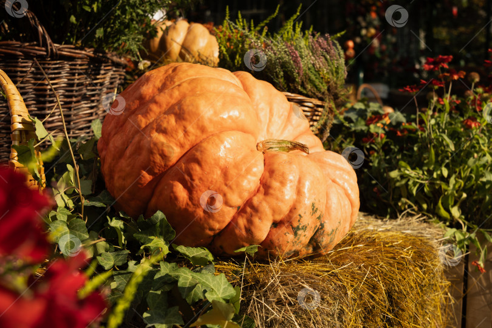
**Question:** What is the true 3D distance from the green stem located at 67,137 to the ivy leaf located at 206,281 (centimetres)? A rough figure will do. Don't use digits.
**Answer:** thirty-two centimetres

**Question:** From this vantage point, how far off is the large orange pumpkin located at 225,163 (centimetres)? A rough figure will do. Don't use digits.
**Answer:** ninety-one centimetres

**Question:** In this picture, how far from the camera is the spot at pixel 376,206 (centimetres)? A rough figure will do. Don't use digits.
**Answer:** one hundred forty-five centimetres

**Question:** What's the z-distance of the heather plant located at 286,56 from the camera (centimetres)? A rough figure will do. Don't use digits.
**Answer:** one hundred thirty-four centimetres

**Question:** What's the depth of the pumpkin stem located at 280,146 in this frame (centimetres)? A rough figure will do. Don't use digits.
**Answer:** one hundred centimetres

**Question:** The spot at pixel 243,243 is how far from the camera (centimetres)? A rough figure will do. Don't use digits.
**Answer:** ninety-three centimetres

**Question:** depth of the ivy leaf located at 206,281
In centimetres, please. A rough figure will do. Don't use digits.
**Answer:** eighty centimetres

